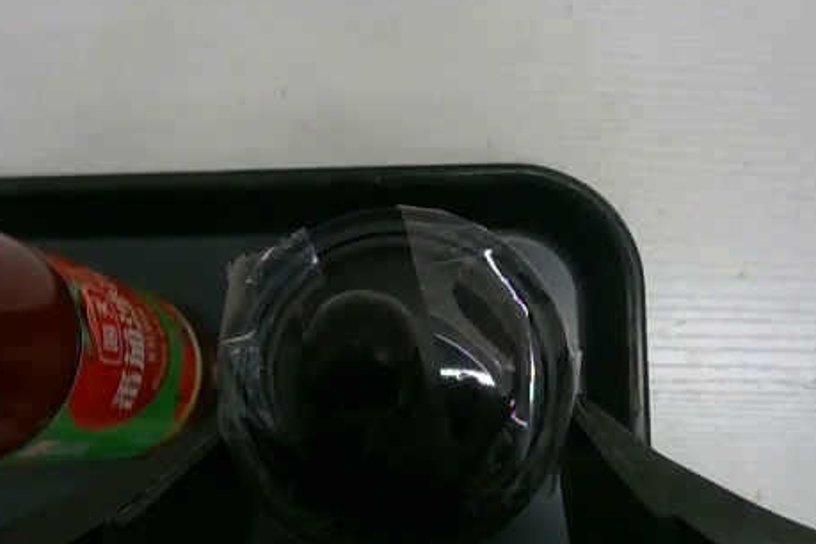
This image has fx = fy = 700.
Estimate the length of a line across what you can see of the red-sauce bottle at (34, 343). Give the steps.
Real size ≈ 4.8 cm
Endpoints: (34, 251), (34, 461)
Size in the image = 461 − 251 = 210 px
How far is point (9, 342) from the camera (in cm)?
13.4
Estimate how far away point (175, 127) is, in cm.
25.0
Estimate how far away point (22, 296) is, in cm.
13.9
